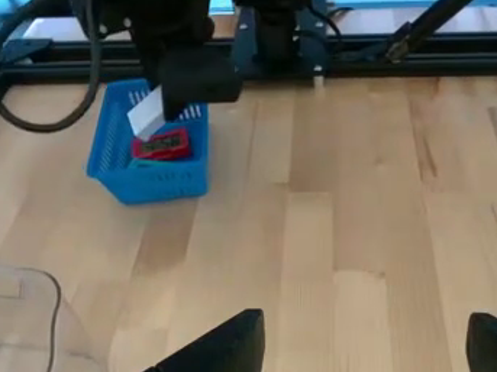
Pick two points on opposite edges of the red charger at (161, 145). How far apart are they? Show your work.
Physical span ~ 6.3 cm
Edges: (132, 151), (189, 141)
Span in pixels = sqrt((189 - 132)**2 + (151 - 141)**2) = 58 px
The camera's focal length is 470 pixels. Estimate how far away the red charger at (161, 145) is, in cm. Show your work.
Depth = focal length * physical span / span in pixels = 470 * 6.3 / 58 = 51.1 cm
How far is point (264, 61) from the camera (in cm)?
60.3
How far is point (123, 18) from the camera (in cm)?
36.5
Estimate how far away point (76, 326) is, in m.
0.405
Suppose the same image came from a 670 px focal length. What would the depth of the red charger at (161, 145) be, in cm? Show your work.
Depth = focal length * physical span / span in pixels = 670 * 6.3 / 58 = 72.8 cm
